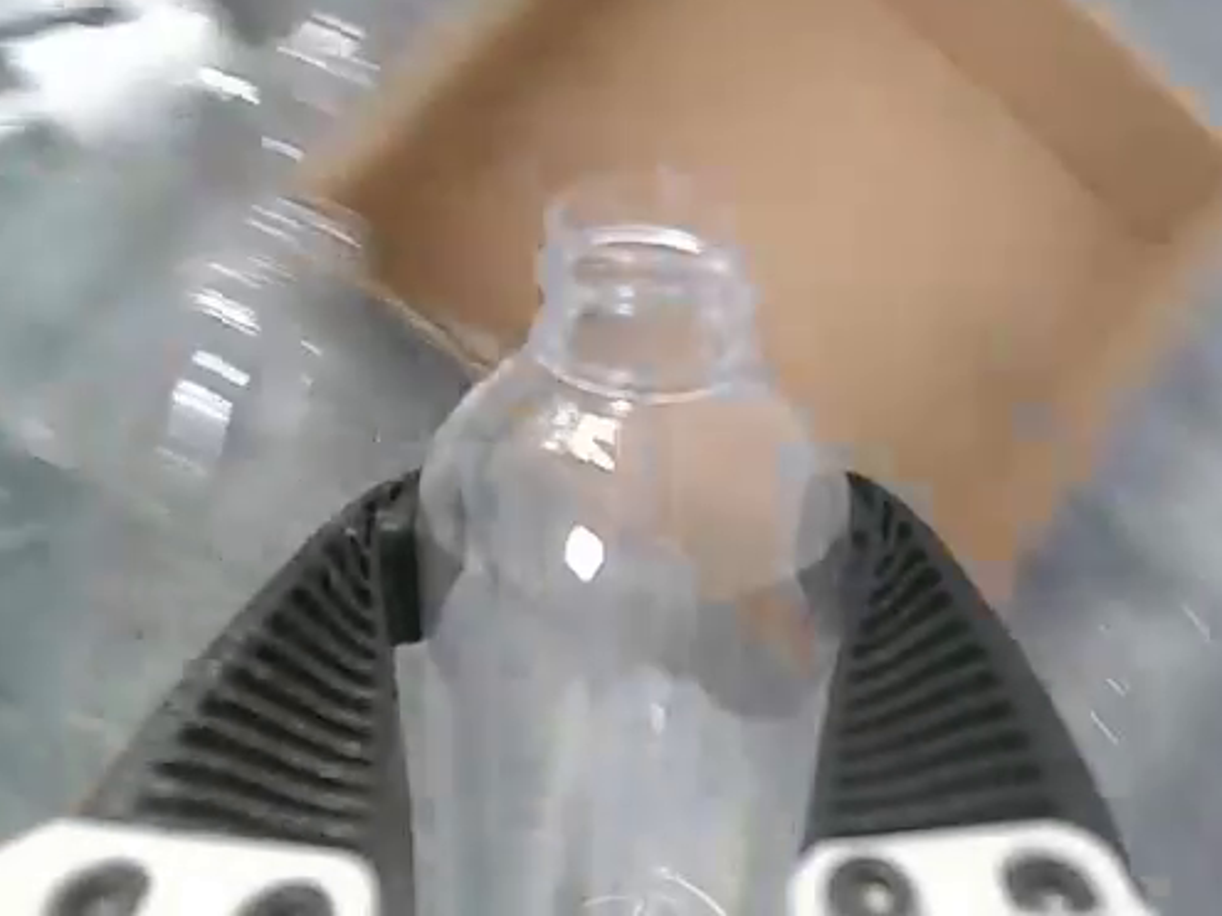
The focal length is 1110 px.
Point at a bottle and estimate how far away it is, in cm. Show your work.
Position in the image: (593, 625)
Opposite edges: (423, 544), (840, 544)
Size in the image = 840 − 423 = 417 px
Real size ≈ 4.4 cm
Distance = focal length × real size ÷ size in the image = 1110 × 4.4 ÷ 417 = 11.7 cm
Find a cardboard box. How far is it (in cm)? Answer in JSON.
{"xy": [773, 8], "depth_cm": 29.7}
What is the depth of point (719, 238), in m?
0.285
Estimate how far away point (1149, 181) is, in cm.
28.9
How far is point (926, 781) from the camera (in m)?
0.087
